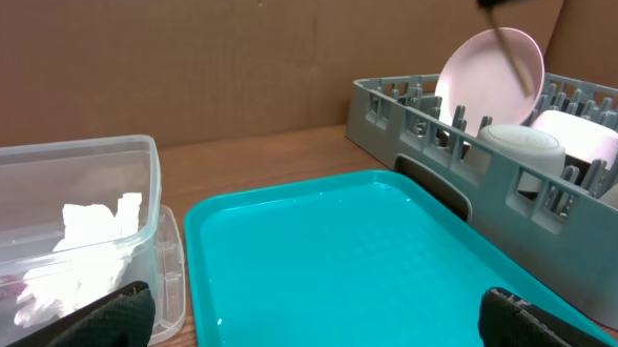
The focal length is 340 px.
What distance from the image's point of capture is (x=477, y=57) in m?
0.565

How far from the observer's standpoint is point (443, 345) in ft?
0.877

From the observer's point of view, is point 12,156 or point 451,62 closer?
point 12,156

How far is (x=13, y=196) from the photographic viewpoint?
33.9 centimetres

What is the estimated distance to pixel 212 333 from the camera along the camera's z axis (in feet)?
0.885

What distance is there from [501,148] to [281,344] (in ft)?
1.083

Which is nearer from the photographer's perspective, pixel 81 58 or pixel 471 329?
pixel 471 329

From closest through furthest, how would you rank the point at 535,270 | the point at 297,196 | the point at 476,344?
the point at 476,344 < the point at 535,270 < the point at 297,196

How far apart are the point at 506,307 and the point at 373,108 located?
513 mm

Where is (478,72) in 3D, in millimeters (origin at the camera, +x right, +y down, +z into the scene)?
(284, -170, 563)

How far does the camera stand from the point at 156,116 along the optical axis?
0.559m

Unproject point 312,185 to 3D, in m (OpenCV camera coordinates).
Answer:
(0.005, 0.016, 0.464)

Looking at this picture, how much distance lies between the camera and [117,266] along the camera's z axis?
0.226 meters

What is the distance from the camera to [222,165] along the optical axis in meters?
0.534

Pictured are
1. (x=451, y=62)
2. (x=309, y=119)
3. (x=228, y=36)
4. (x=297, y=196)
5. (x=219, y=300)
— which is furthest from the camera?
(x=309, y=119)

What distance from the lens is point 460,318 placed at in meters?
0.291

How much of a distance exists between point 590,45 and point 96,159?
1034mm

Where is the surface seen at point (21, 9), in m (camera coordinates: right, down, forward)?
(-0.361, -0.205, 0.440)

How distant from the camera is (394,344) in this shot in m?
0.268

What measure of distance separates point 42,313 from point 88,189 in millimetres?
164

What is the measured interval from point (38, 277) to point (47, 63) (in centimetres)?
39.3

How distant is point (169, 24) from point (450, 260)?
1.621 ft
